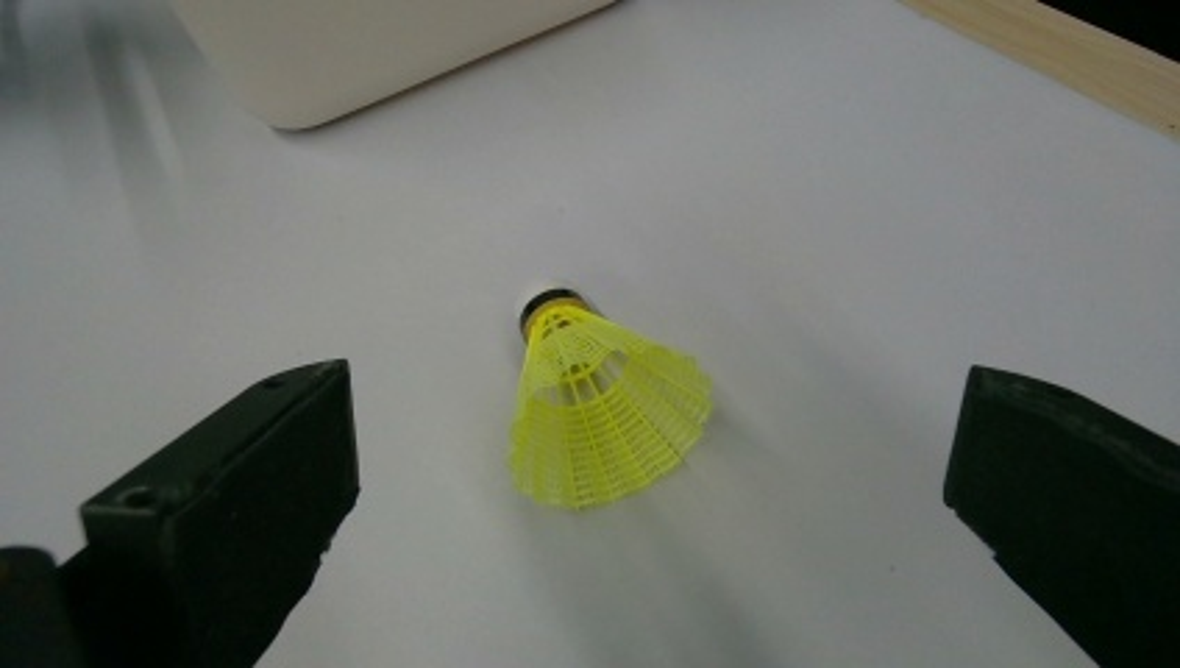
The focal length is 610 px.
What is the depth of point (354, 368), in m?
0.236
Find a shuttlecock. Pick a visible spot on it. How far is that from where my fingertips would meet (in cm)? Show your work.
Where the fingertips would meet: pixel (636, 369), depth ~ 11.2 cm
Shuttlecock: pixel (605, 410), depth ~ 21.4 cm
Forward = object depth - fingertip depth = 21.4 - 11.2 = 10.2 cm
Right of the fingertips ~ -0.3 cm
Down from the fingertips ~ 2.1 cm
Straight-line distance = sqrt(forward**2 + right**2 + down**2) = sqrt(10.2**2 + (-0.3)**2 + 2.1**2) = 10.4 cm
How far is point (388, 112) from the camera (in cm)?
32.6
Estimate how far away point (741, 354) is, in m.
0.223
